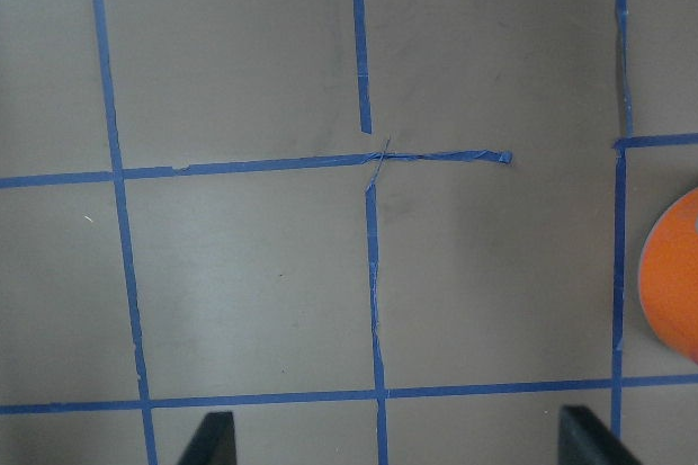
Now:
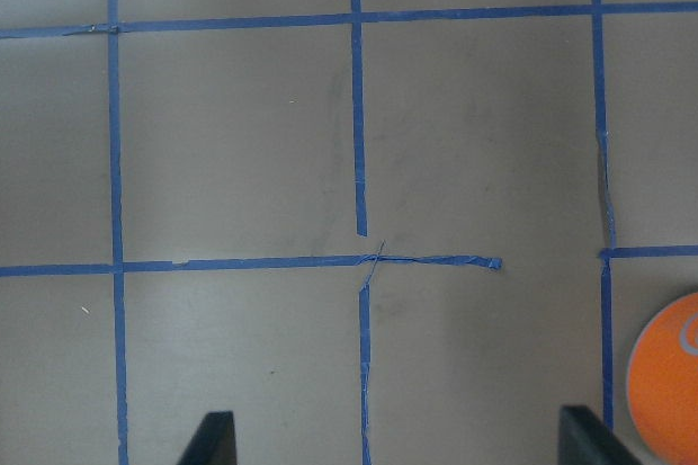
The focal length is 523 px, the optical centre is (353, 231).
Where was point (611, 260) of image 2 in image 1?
[627, 150]
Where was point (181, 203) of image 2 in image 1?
[177, 105]
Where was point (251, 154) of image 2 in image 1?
[247, 50]
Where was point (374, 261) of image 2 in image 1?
[380, 160]
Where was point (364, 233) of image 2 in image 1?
[368, 130]
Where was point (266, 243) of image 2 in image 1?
[267, 144]
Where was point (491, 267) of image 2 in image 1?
[501, 161]
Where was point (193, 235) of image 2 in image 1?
[191, 139]
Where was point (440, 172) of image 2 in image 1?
[448, 62]
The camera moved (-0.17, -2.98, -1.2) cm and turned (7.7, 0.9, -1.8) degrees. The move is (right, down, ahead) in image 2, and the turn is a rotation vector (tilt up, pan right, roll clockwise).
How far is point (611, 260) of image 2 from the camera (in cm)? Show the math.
Same point in image 1: (627, 150)
Lens distortion: small
Corrected for the turn = (627, 150) rotated by (-7.7, -0.9, 1.8) degrees = (615, 230)
Parallax in y = 230 − 260 = -30 px
Pixels from centre = 230 − 231 = -1 px
Depth = (focal length × move down − pixels from centre × move ahead) ÷ parallax = (523 × (-2.98) − (-1) × (-1.2)) ÷ (-30) = (-1558.54 − 1.2) ÷ (-30) = -1559.74 ÷ (-30) = 52.0 cm
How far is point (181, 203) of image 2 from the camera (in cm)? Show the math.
Same point in image 1: (177, 105)
Lens distortion: small
Corrected for the turn = (177, 105) rotated by (-7.7, -0.9, 1.8) degrees = (175, 172)
Parallax in y = 172 − 203 = -31 px
Pixels from centre = 172 − 231 = -59 px
Depth = (focal length × move down − pixels from centre × move ahead) ÷ parallax = (523 × (-2.98) − (-59) × (-1.2)) ÷ (-31) = (-1558.54 − 70.8) ÷ (-31) = -1629.34 ÷ (-31) = 52.6 cm
